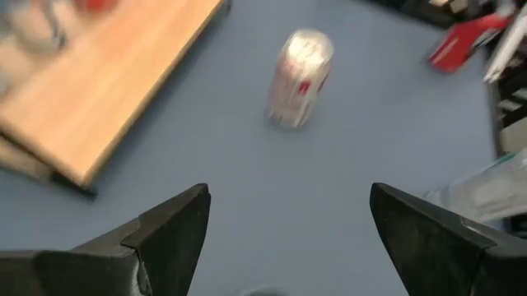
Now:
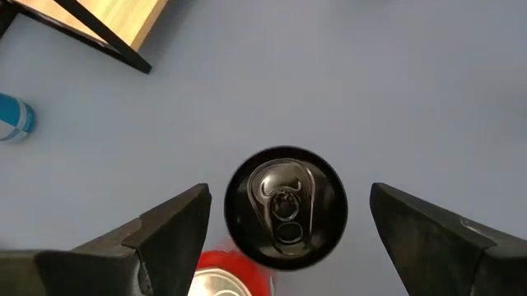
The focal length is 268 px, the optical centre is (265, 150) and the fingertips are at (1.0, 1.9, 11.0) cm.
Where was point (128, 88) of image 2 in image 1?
[71, 217]
